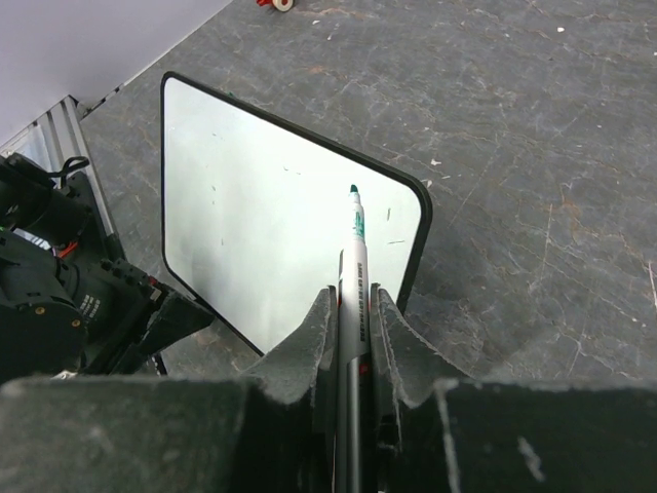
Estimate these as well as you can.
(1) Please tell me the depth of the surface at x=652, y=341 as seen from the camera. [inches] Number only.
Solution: 12.1
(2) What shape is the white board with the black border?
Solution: Rectangular with rounded corners
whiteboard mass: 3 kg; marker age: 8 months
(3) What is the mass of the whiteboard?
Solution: The whiteboard's mass is 3 kg.
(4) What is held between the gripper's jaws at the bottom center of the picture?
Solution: It is a marker pen.
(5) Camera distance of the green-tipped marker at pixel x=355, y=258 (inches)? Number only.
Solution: 6.0
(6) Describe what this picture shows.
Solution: A gripper holds a green-tipped marker over a small black-framed whiteboard lying on a gray, scuffed floor, with black robotic equipment at the left.
